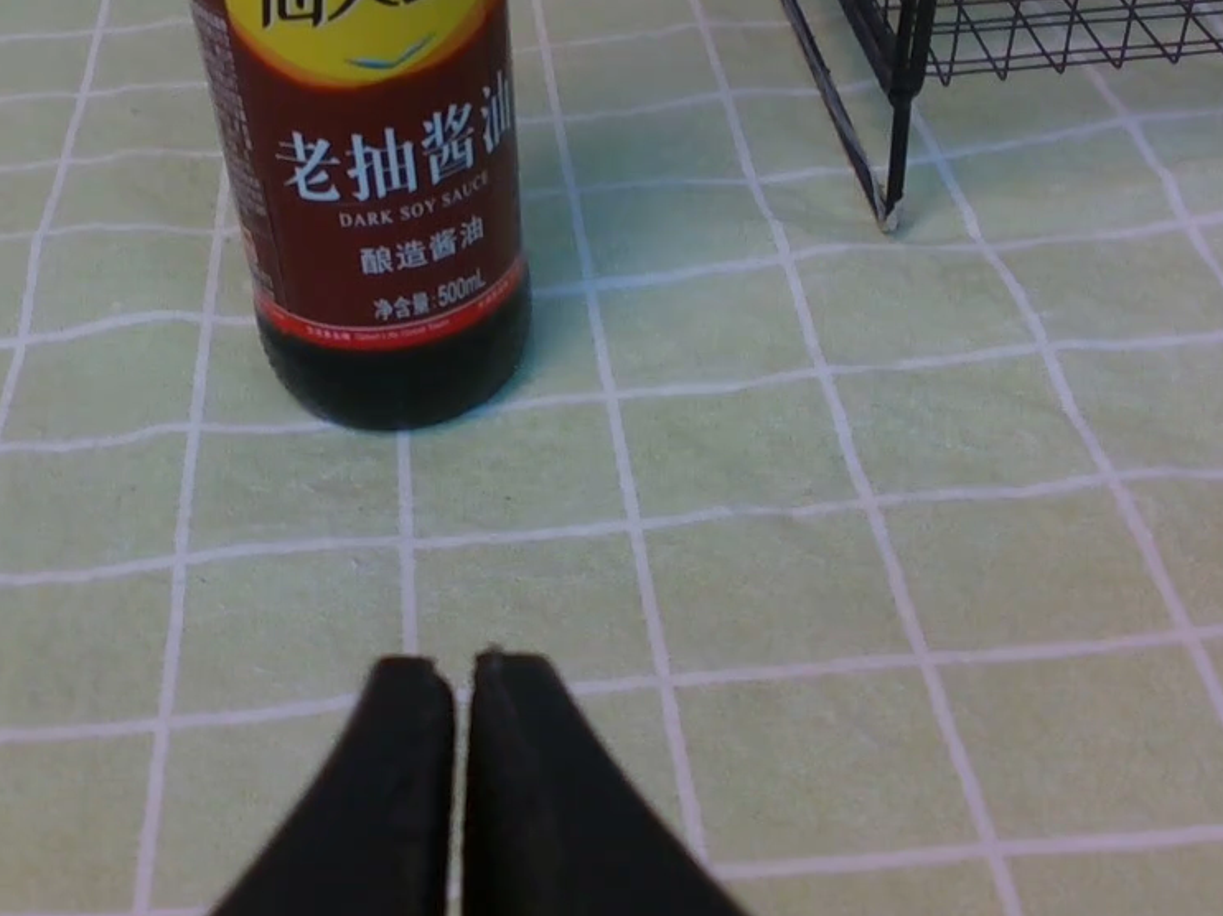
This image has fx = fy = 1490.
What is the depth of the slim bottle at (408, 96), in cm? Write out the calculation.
True size ~ 6.0 cm
Edge pixels: (214, 109), (513, 90)
Size in pixels = sqrt((513 - 214)**2 + (109 - 90)**2) = 300 px
Depth = focal length * true size / size in pixels = 1490 * 6.0 / 300 = 29.8 cm
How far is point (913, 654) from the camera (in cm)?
28.3
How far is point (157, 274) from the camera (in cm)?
39.6
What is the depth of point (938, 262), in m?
0.369
